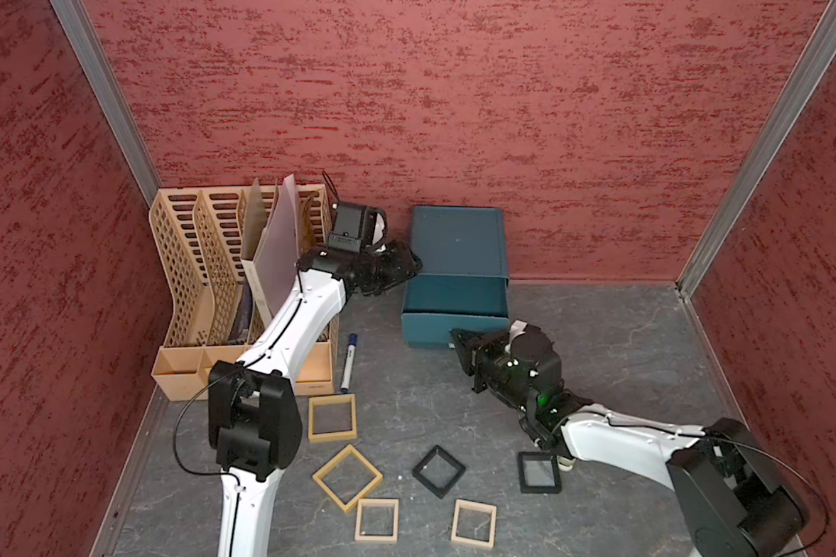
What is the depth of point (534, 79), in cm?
89.1
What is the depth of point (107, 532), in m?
0.912
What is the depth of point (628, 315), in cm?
117.9
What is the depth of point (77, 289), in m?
0.841
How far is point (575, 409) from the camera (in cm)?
68.6
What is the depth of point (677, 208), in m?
1.109
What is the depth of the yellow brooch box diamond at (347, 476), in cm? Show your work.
Edge pixels: (328, 457), (366, 495)
True size ~ 9.8 cm
Apparent size = sqrt((366 - 328)**2 + (495 - 457)**2) = 54 px
Focal length ~ 510 px
Distance = focal length * true size / apparent size = 510 * 9.8 / 54 = 92.6 cm
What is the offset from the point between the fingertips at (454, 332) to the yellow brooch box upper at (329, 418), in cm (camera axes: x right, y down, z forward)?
-23.5, 16.9, 11.8
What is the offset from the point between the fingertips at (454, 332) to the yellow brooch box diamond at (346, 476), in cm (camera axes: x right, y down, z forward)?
-19.1, 26.0, 4.2
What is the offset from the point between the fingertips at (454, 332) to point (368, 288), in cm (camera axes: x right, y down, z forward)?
-14.9, -7.7, 0.7
